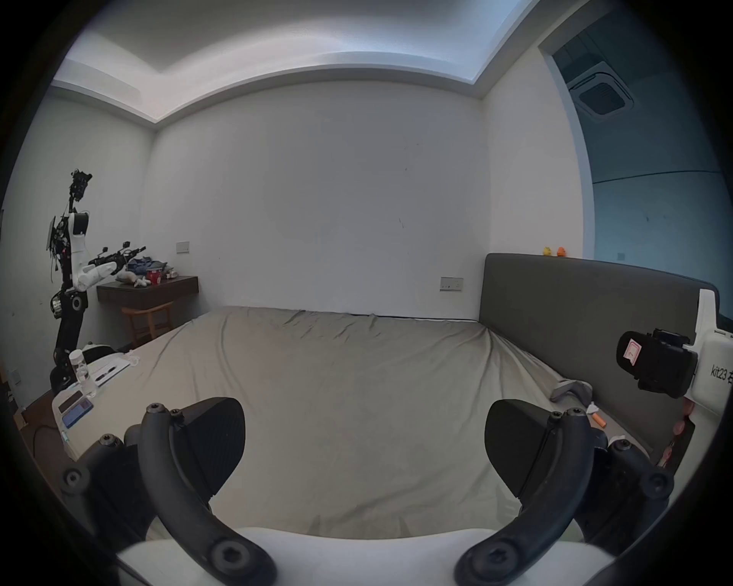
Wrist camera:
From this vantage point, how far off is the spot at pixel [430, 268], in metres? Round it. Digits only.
1.46

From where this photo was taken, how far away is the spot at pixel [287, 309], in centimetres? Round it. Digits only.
148

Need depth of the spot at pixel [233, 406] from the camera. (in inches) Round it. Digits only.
3

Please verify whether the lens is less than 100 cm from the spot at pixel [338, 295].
No.

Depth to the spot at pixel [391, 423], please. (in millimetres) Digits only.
526

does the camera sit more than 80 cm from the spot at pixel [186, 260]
Yes.

